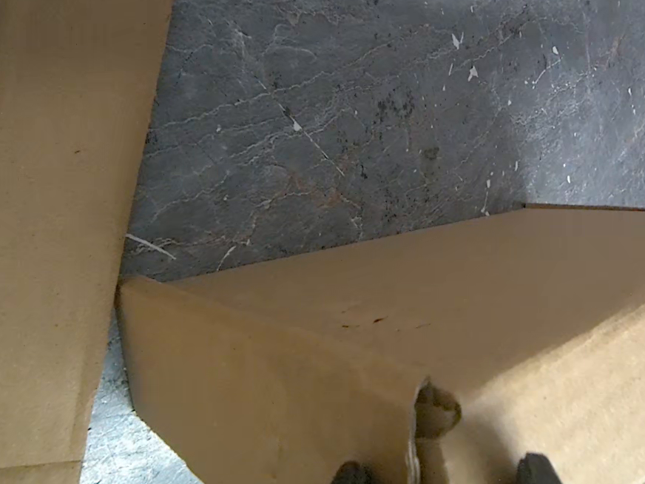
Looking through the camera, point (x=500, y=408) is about 9.0 cm away.
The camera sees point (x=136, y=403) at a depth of 21.2 cm.
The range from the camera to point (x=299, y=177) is 24.9 cm.
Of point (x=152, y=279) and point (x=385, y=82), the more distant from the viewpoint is point (x=385, y=82).
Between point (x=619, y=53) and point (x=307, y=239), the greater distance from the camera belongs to point (x=619, y=53).
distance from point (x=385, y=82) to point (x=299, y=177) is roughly 7.2 cm
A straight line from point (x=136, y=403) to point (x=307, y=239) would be 9.5 cm long.
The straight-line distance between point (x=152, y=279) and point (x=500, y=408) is 16.2 cm.
